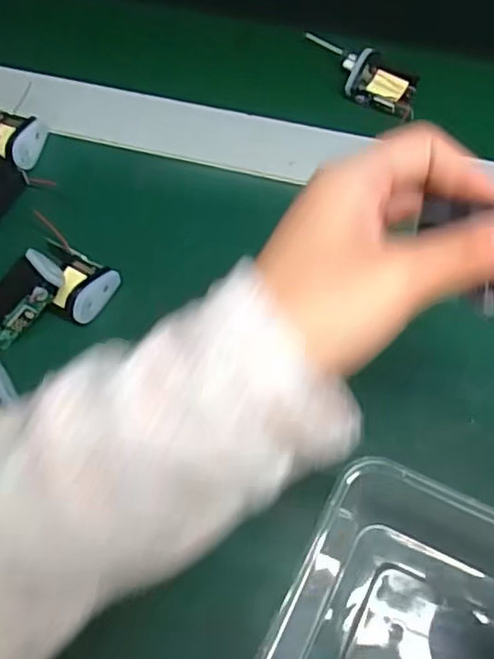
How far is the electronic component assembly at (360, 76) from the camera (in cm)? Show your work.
Opposite edges: (304, 37), (418, 81)
Actual size ≈ 8.6 cm
Size in the image = √((418 − 304)² + (81 − 37)²) = 122 px
Focal length ≈ 630 px
Distance from the camera = focal length × actual size ÷ size in the image = 630 × 8.6 ÷ 122 = 44.4 cm
